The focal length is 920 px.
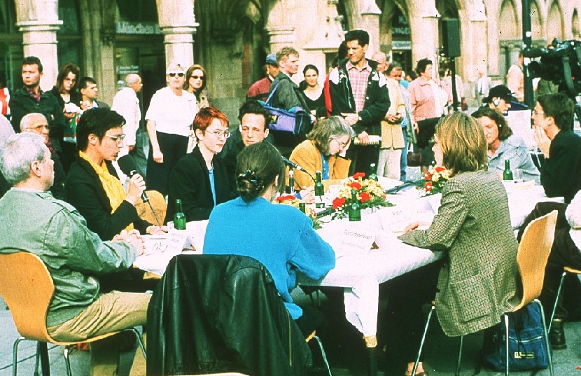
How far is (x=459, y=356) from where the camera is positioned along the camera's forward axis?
504 cm

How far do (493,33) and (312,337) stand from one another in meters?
30.2

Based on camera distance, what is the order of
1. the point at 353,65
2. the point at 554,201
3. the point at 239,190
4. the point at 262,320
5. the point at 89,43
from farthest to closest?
the point at 89,43 > the point at 353,65 > the point at 554,201 > the point at 239,190 > the point at 262,320

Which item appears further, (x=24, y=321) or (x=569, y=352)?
(x=569, y=352)

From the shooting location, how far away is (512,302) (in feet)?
15.5

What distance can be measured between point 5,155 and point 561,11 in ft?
123

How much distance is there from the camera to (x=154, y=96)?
9.71 metres

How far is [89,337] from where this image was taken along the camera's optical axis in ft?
14.1

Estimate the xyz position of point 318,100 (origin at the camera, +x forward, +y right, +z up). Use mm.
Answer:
(10230, 316, 976)

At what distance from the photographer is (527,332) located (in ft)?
16.8

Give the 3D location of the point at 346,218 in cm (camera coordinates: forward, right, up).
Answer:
(527, 32, -17)

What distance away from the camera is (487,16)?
3226cm

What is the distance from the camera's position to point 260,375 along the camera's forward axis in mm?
3294

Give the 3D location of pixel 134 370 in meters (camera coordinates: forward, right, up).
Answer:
(4.33, -0.74, -0.86)

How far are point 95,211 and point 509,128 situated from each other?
3.52m

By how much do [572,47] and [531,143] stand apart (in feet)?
3.86

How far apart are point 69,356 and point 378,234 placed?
7.55 feet

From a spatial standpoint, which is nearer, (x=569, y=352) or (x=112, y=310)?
(x=112, y=310)

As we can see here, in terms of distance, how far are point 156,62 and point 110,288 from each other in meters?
15.7

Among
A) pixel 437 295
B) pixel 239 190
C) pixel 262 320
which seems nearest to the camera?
pixel 262 320

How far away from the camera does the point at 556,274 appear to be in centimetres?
583

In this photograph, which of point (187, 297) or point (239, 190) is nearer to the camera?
point (187, 297)

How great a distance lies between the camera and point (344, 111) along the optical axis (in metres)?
9.23
